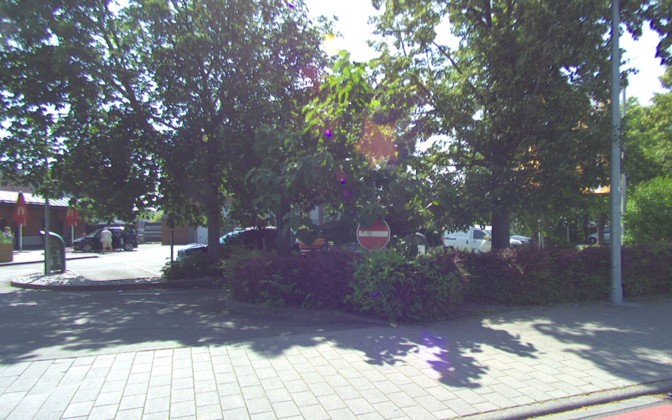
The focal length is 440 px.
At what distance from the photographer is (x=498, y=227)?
9.72 metres

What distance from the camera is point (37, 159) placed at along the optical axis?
13947 mm

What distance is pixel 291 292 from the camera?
738cm

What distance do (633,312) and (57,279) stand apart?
15000mm

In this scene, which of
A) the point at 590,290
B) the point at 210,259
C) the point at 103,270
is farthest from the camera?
the point at 103,270

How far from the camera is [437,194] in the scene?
8550 mm

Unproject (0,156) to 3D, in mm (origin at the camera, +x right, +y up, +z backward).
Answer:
(-9151, 1409, -12375)

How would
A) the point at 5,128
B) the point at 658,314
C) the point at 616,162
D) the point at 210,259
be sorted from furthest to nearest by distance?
the point at 210,259 > the point at 5,128 > the point at 616,162 > the point at 658,314

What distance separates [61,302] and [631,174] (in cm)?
1245

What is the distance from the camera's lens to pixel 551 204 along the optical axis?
8.89 metres

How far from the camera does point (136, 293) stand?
11528 mm

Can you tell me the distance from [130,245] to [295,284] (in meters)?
28.2

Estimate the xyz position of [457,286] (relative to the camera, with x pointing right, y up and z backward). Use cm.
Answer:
(185, -114, -653)

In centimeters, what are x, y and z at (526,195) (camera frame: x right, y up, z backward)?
(400, 30, -901)

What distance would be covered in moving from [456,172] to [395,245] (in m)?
3.72

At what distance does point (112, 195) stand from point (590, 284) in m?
12.9

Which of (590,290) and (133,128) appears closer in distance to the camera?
(590,290)

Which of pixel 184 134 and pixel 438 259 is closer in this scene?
pixel 438 259

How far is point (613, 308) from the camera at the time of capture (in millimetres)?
7167

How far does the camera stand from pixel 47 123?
10.9m

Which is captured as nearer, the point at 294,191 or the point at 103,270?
the point at 294,191

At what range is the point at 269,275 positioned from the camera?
25.1ft

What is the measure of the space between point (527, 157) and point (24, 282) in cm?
1412
